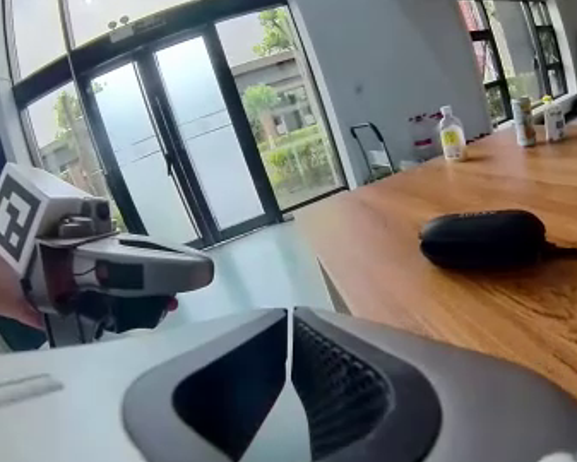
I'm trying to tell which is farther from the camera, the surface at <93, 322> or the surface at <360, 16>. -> The surface at <360, 16>.
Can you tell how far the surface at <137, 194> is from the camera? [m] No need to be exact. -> 2.5 meters.
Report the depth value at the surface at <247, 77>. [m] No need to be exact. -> 2.3 meters.
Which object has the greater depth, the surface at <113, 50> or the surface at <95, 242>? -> The surface at <113, 50>.
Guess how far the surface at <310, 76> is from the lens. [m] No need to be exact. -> 2.4 meters.
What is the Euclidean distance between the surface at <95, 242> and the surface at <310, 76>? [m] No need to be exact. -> 2.7 meters.
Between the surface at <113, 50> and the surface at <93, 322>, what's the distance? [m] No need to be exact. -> 3.0 meters.
